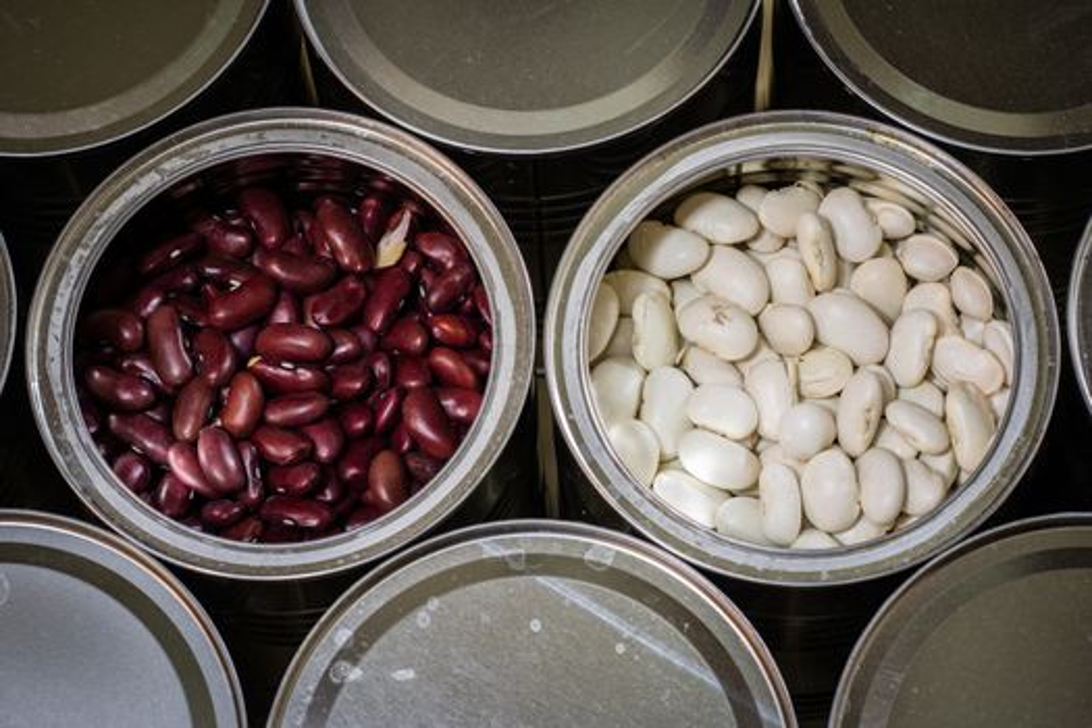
<question>How wide should I open the fingers to get around the silver can rim @ column 200, row 159? No need to be exact. Reply in plain English.</question>
<answer>The physical width of the silver can rim @ column 200, row 159 comes out to 0.08m.</answer>
<question>How much is the distance from the silver can rim @ column 200, row 159 to the white bean @ column 666, row 408? No need to be exact. Reply in plain English.</question>
<answer>The Euclidean distance from the silver can rim @ column 200, row 159 to the white bean @ column 666, row 408 measures 0.09m.</answer>
